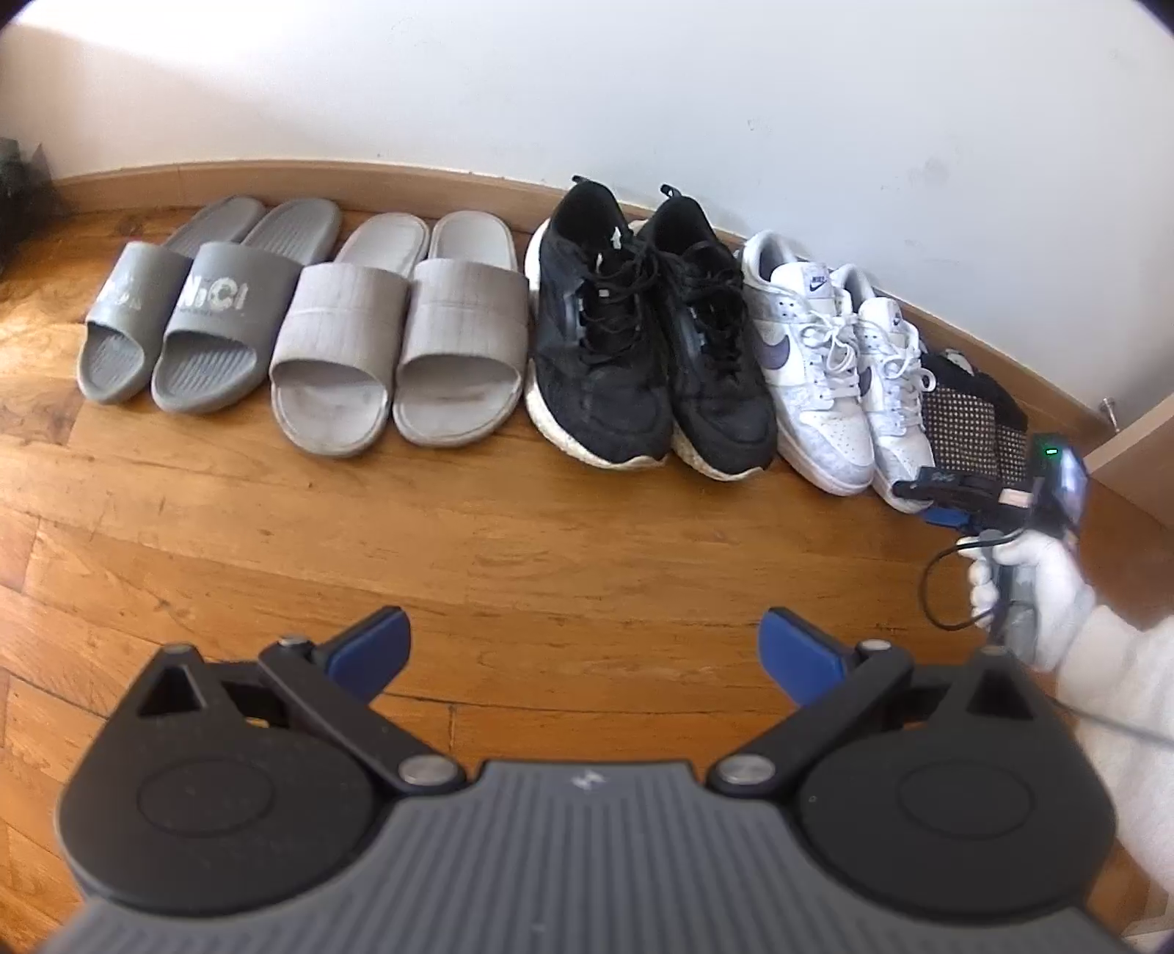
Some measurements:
1. If the black sneaker @ (596, 395) stays put and the white sneaker @ (805, 343) is nudged sideways toward it, is the white sneaker @ (805, 343) nudged left or right?
A: left
B: right
A
2. Which way, right or left, is the correct direction to pan the camera to centre the wooden skirting board @ (365, 187)?
A: left
B: right
A
3. From the middle of the image, which direction, left or right, should a sideways sweep go so that it reaches the border having never met the wooden skirting board @ (365, 187)?
A: left
B: right
B
